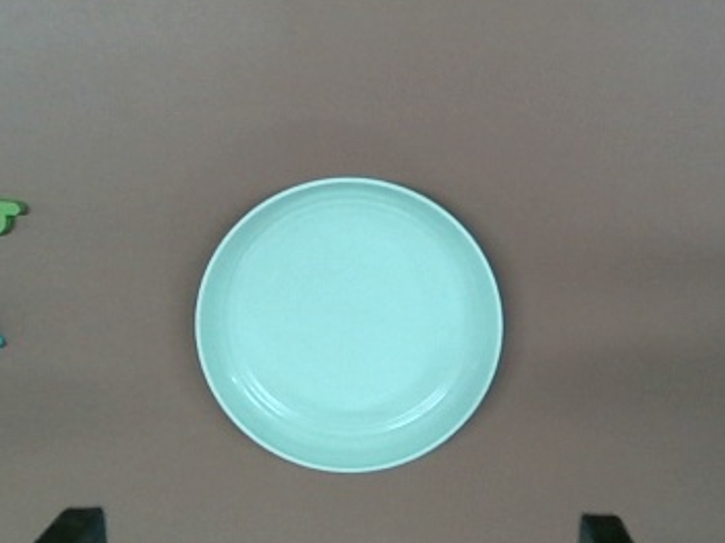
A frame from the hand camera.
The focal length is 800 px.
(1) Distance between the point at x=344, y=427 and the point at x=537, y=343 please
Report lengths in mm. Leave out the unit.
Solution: 144
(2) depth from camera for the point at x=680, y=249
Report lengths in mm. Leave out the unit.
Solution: 524
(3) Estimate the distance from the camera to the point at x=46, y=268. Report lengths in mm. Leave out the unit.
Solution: 548
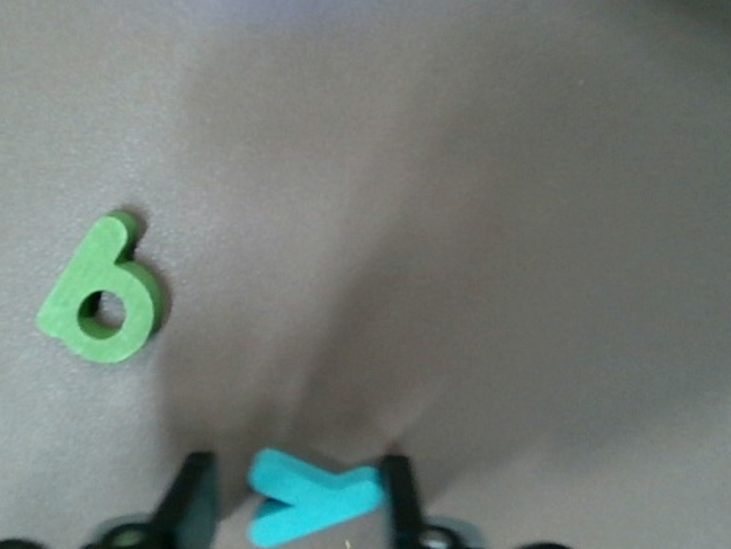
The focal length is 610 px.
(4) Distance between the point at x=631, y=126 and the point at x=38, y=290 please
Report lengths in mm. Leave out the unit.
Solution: 146
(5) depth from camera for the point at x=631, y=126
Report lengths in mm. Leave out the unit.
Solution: 142
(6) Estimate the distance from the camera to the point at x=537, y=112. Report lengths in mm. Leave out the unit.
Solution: 140
